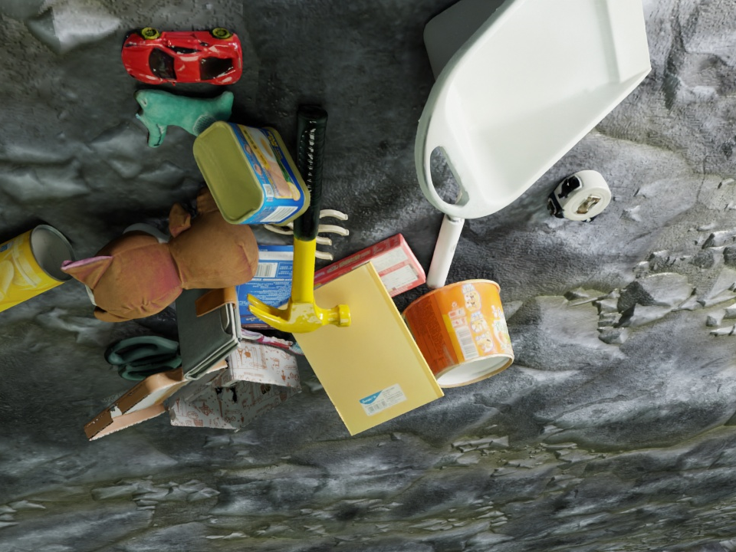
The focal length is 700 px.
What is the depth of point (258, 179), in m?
0.66
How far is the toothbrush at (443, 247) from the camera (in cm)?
90.5
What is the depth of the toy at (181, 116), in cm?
68.6
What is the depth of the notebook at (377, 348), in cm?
93.2
